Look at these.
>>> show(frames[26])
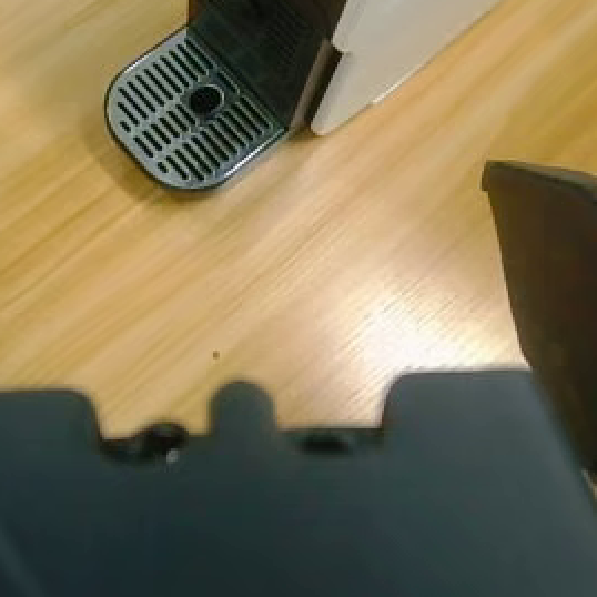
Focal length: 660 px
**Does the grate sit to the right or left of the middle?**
left

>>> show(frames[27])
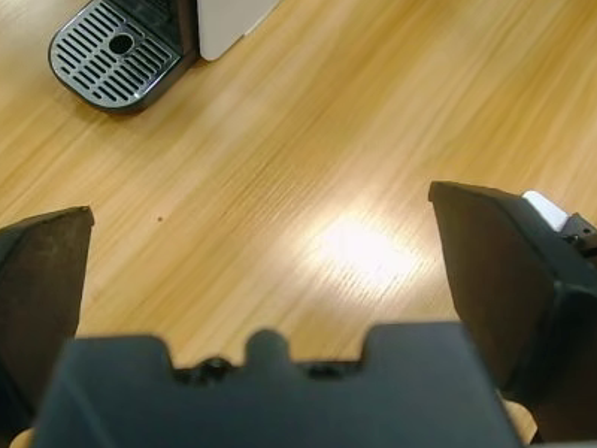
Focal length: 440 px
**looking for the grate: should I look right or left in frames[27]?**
left

